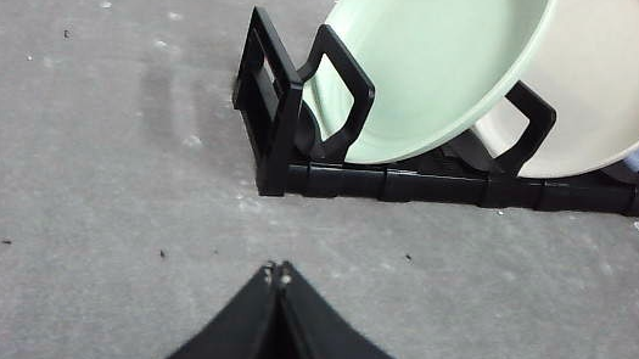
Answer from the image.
the green plate at 439,23 side-to-side offset relative to the gripper	right: 4.5 inches
approach-axis distance from the gripper tips to the green plate at 439,23	11.1 inches
the green plate at 439,23 vert. offset from the tool axis, wrist cam	up: 1.2 inches
